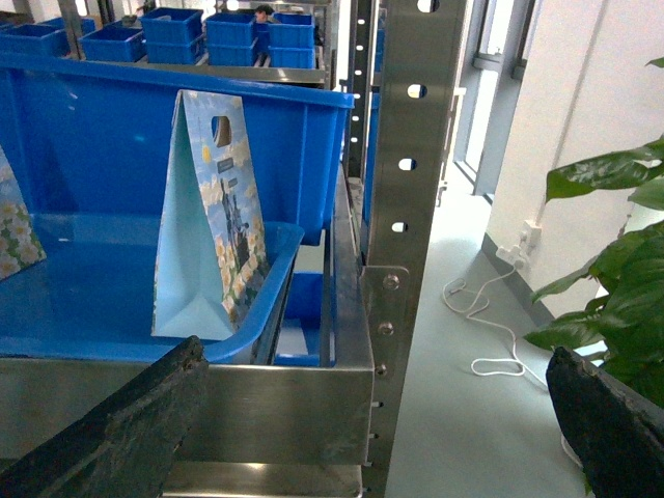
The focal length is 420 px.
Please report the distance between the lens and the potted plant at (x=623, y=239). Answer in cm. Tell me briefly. Roughly 89.5 cm.
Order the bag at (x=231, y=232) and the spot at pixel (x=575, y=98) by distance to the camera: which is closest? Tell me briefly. the bag at (x=231, y=232)
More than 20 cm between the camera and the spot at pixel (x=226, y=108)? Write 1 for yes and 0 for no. 1
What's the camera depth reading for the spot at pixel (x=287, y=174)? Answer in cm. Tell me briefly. Close to 44.0 cm.
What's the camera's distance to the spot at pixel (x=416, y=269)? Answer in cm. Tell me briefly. Its depth is about 32.8 cm.
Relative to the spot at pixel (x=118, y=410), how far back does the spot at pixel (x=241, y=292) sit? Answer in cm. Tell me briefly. By about 22.2 cm.
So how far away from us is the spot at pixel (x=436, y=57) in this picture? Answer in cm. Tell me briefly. 25.8 cm, roughly.
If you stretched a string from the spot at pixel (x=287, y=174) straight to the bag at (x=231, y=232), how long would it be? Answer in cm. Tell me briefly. approx 16.7 cm
